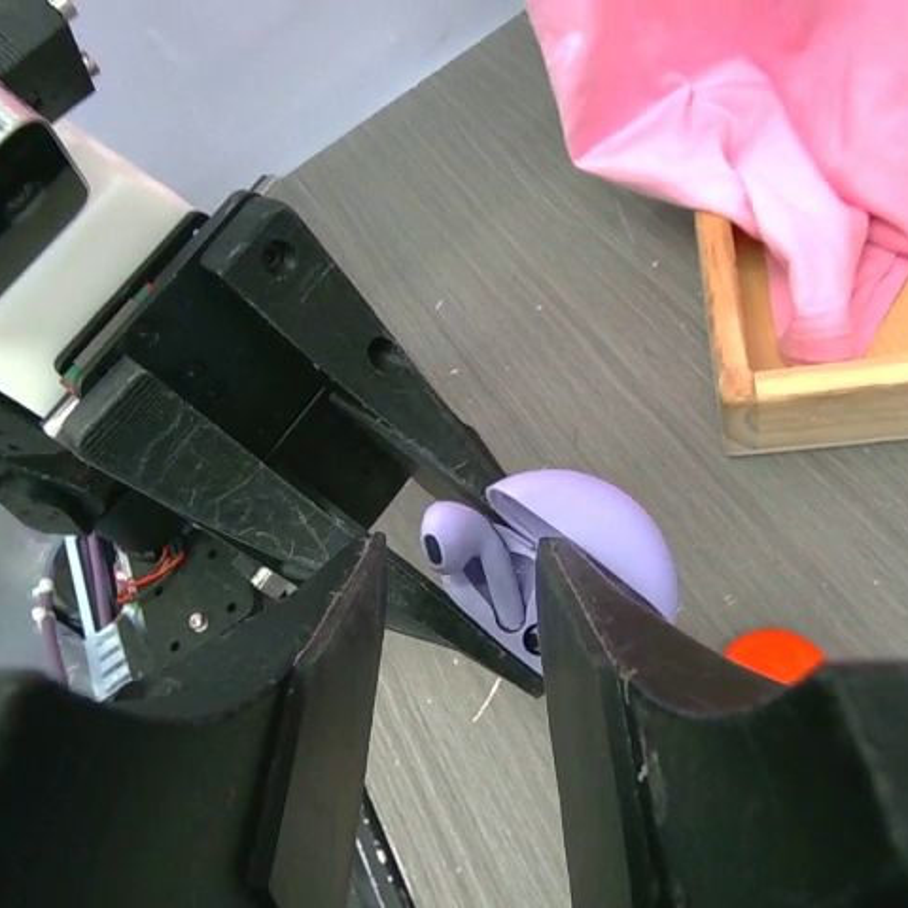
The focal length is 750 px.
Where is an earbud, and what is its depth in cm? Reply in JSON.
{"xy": [456, 534], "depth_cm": 15.7}
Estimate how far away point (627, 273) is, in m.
0.445
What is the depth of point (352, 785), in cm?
10.7
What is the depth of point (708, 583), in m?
0.348
